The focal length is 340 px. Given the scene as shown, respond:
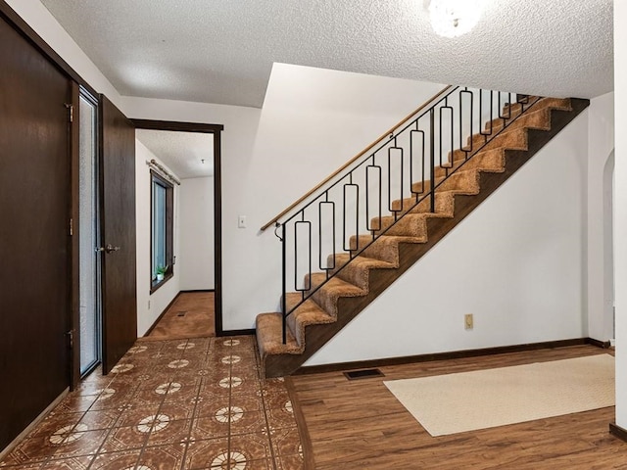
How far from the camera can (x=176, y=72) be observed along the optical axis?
258 cm

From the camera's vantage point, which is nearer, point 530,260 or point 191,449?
point 191,449

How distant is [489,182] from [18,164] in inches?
123

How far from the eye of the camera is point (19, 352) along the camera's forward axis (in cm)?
163

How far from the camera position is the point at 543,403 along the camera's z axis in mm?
2020

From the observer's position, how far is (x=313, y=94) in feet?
11.5

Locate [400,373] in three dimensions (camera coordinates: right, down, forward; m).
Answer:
(0.64, 1.02, 2.48)

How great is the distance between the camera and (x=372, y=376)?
242 cm

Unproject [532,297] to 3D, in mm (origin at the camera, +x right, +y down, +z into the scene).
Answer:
(1915, 544, 2949)

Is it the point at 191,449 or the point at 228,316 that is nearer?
the point at 191,449

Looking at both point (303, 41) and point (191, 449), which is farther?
point (303, 41)

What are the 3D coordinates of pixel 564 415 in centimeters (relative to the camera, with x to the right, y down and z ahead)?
(141, 101, 189)

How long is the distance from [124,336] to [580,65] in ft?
13.1

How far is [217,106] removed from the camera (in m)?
3.26

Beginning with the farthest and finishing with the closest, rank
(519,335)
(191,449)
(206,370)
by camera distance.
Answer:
(519,335) > (206,370) > (191,449)

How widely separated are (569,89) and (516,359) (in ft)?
7.41

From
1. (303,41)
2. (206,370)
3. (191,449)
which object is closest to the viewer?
(191,449)

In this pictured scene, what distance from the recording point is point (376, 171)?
365cm

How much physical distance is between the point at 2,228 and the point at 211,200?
15.8 ft

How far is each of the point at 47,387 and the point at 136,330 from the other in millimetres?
1288

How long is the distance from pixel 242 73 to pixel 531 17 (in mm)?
1877

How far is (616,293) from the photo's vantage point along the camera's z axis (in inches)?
68.0

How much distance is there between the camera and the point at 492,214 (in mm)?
2830
